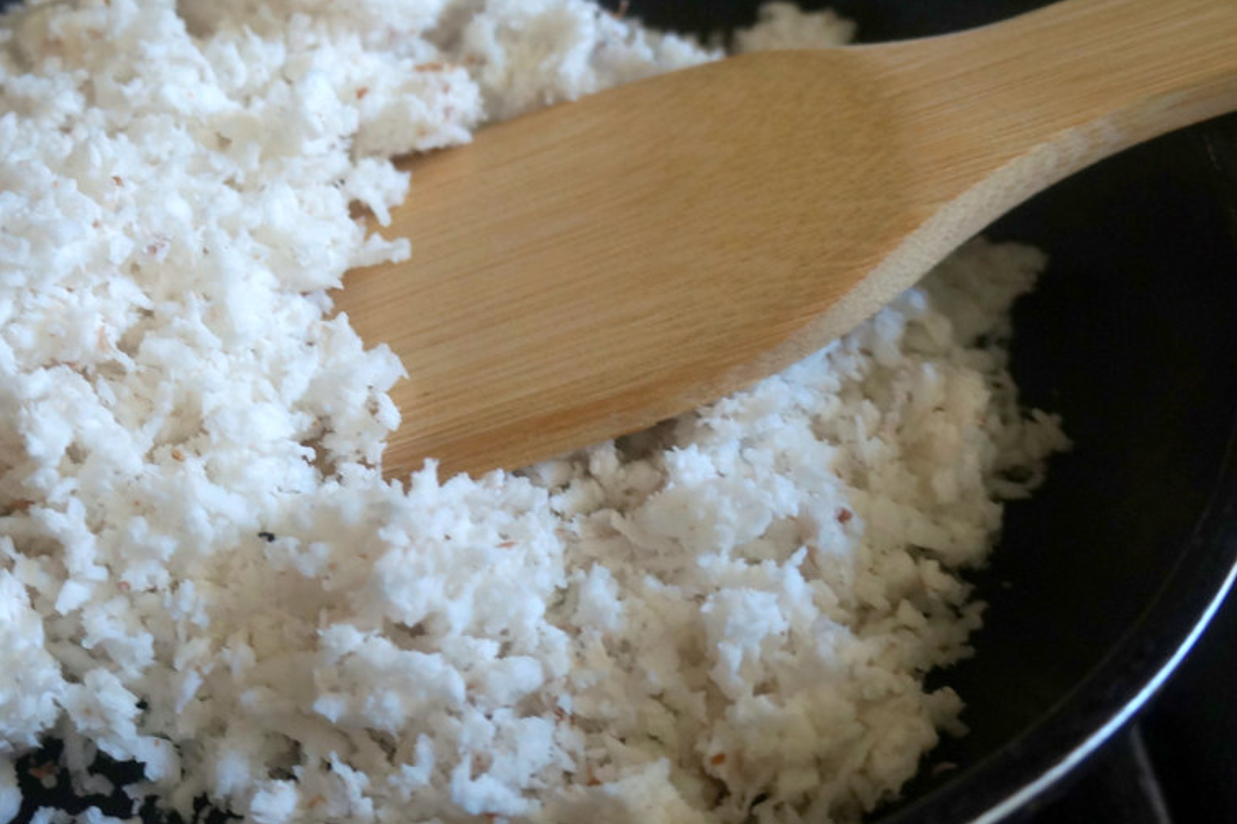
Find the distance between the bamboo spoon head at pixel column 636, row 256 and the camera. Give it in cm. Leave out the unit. 22.7
